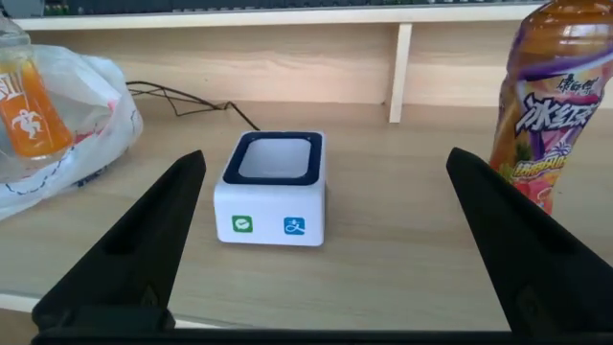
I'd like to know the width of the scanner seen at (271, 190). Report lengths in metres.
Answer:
0.095 metres
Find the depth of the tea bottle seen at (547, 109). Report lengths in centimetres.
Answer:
Looks like 22.7 centimetres.
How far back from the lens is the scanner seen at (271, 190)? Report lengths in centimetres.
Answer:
It's about 26.6 centimetres away.
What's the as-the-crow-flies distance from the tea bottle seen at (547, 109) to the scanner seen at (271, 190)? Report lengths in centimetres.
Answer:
I'd say 21.6 centimetres.
